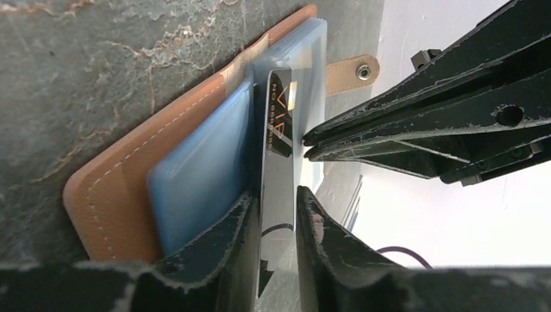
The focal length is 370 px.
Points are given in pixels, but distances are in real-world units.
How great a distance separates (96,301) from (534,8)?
0.169 m

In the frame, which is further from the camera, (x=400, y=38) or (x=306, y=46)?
(x=400, y=38)

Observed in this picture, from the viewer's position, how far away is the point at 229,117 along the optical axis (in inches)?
4.50

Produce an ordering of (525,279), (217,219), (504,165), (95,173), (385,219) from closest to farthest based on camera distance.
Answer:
(525,279)
(95,173)
(217,219)
(504,165)
(385,219)

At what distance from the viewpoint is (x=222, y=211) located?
119mm

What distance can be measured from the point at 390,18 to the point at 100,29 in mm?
579

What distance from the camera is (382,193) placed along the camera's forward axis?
2.197 ft

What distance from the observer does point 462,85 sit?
150 millimetres

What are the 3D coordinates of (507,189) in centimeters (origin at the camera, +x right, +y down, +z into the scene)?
(37.2, 5.3, 58.8)

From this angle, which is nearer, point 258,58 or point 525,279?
point 525,279

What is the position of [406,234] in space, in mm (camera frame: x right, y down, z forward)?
(238, 143, 674)

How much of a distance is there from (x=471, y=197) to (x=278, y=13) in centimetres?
57.4

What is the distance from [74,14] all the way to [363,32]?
361mm

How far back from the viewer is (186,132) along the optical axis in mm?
102

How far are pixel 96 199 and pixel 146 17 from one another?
42 millimetres

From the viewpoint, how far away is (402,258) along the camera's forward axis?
686mm

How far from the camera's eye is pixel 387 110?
0.515ft

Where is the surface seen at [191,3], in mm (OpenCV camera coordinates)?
(-22, -41, 99)

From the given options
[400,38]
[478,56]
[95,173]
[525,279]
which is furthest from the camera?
[400,38]

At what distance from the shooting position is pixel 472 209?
24.29 inches

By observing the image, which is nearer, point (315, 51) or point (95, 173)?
point (95, 173)

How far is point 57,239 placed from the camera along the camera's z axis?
2.84 inches
